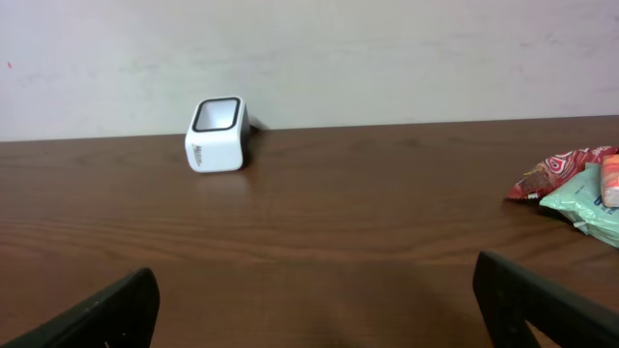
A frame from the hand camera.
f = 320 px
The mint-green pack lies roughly 34.8 cm from the fingertips.
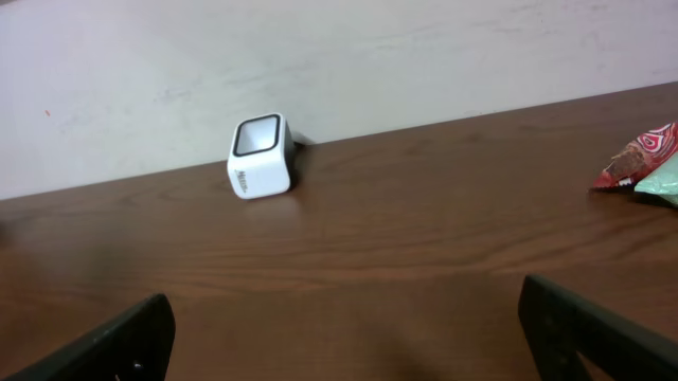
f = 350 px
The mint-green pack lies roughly 35.3 cm from the fingertips.
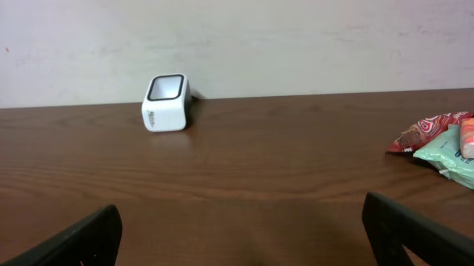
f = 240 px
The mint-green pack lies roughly 34.9 cm from the fingertips.
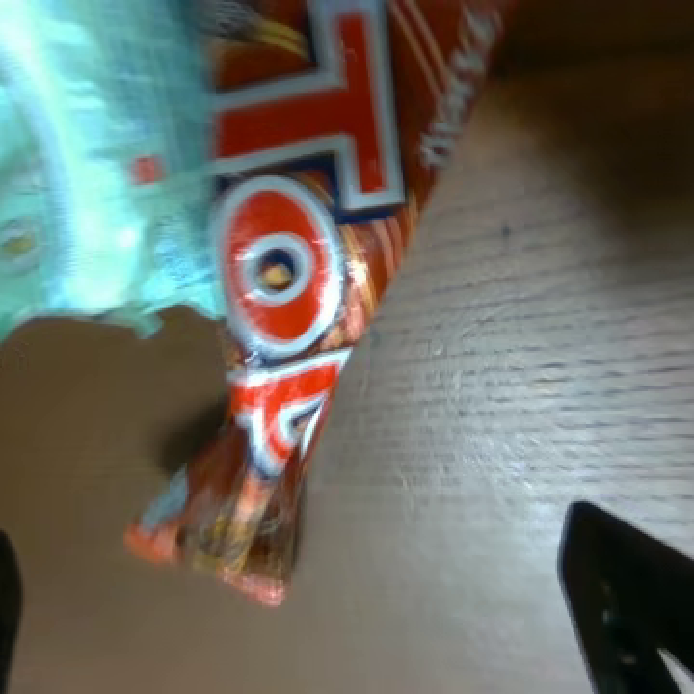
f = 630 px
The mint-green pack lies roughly 8.8 cm from the fingertips.
